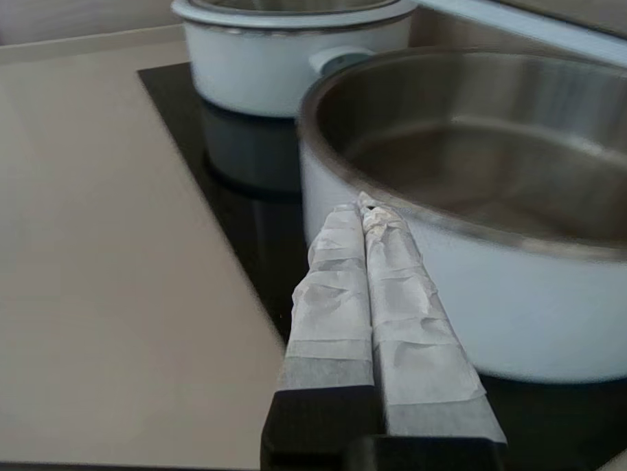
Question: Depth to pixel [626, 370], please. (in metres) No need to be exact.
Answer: 0.25

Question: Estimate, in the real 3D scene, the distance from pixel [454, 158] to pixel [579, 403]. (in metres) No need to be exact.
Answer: 0.26

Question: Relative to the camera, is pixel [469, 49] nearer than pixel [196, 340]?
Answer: No

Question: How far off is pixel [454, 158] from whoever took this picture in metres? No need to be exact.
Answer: 0.44

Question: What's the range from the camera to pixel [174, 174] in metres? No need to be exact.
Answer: 0.47

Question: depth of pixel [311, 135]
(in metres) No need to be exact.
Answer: 0.28

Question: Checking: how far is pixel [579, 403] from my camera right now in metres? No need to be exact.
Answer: 0.24

